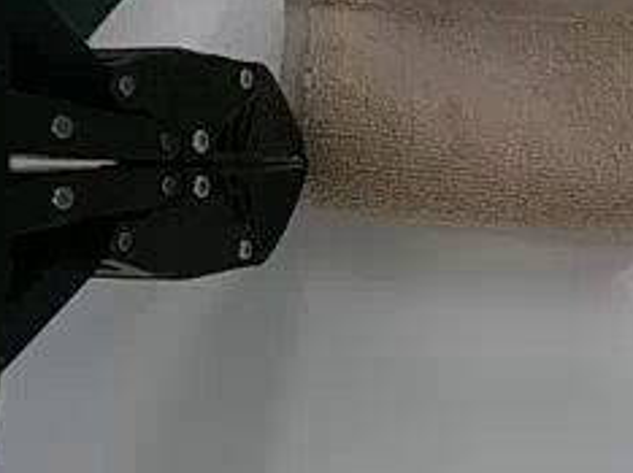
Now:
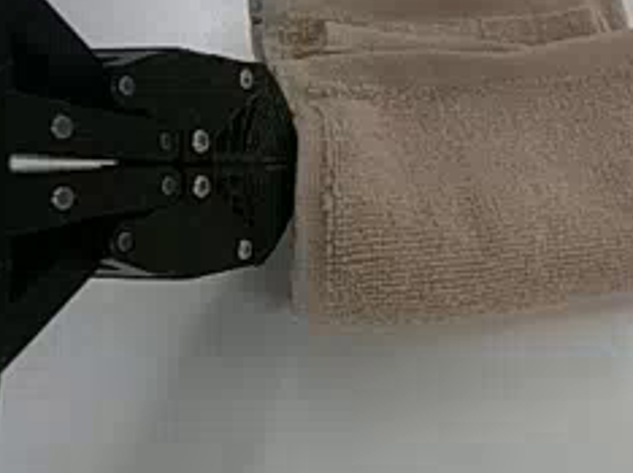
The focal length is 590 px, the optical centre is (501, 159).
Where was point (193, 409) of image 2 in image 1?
[451, 289]
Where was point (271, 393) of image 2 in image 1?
[501, 276]
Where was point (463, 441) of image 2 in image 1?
out of view
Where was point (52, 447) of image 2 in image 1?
[367, 317]
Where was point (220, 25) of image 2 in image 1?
out of view
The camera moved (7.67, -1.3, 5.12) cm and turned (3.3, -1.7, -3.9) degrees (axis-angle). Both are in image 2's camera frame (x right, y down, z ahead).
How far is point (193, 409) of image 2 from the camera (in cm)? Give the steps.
Same point in image 1: (451, 289)
Lens distortion: small
With the camera's turn undone = (451, 289) rotated by (-3.3, 1.7, 3.9) degrees = (458, 322)
Shift in x = 458 - 193 = 265 px
Pixels from centre = 458 - 501 = -43 px
Depth = (focal length × move right - pixels from centre × move ahead) / shift = (590 × 7.67 - (-43) × 5.12) / 265 = (4525.3 - (-220.16)) / 265 = 4745.46 / 265 = 17.9 cm
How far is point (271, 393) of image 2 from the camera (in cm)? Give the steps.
Same point in image 1: (501, 276)
Lens distortion: small
With the camera's turn undone = (501, 276) rotated by (-3.3, 1.7, 3.9) degrees = (509, 312)
Shift in x = 509 - 271 = 238 px
Pixels from centre = 509 - 501 = 8 px
Depth = (focal length × move right - pixels from centre × move ahead) / shift = (590 × 7.67 - 8 × 5.12) / 238 = (4525.3 - 40.96) / 238 = 4484.34 / 238 = 18.8 cm
